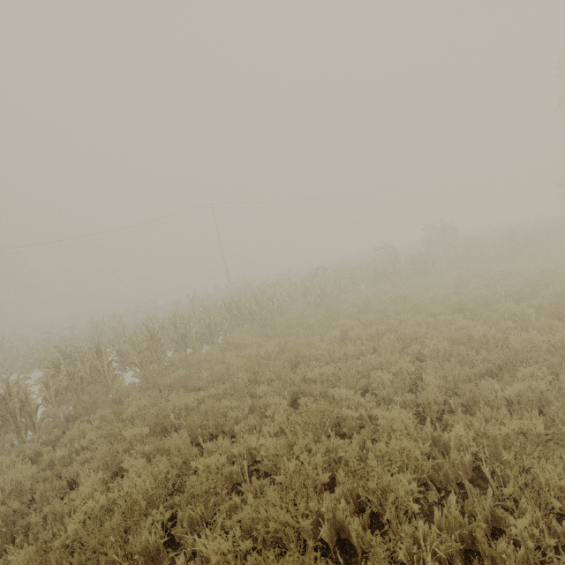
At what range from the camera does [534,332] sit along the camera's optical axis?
18.9 ft

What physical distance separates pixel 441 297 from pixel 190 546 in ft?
35.7

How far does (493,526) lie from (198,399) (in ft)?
19.4

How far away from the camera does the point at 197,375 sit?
8.38 m

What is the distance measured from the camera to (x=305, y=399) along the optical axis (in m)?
5.80

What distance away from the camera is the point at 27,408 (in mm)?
7414

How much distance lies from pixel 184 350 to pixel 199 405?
5.45 metres

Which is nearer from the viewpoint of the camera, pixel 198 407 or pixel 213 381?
pixel 198 407

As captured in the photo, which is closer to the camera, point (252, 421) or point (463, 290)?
point (252, 421)

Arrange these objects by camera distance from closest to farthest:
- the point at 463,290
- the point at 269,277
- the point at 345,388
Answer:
the point at 345,388 < the point at 463,290 < the point at 269,277

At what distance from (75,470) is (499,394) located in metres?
7.47

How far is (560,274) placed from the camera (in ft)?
35.2

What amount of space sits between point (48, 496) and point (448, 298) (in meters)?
12.7

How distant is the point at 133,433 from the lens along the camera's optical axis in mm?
5594

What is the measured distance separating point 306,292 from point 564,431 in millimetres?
13339

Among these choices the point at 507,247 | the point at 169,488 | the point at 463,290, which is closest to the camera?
the point at 169,488

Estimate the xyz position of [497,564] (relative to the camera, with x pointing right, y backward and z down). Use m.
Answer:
(1.96, -2.57, 2.57)

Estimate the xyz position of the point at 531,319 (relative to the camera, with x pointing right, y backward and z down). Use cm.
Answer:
(651, -738, 96)

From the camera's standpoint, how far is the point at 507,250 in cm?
1794

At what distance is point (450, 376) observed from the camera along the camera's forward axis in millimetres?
5312

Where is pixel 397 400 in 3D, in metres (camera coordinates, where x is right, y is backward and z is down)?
(2.16, -5.31, 2.21)

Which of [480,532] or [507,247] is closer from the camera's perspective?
[480,532]
